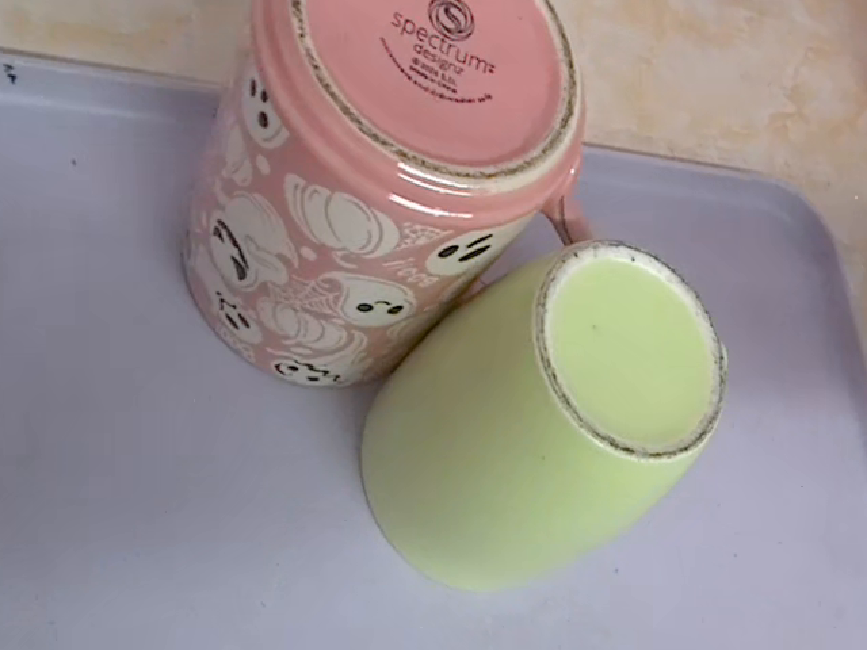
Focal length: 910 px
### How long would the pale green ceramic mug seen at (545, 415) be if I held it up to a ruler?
115mm

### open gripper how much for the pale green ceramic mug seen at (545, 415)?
69mm

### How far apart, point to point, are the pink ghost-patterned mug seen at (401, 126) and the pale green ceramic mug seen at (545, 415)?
70mm

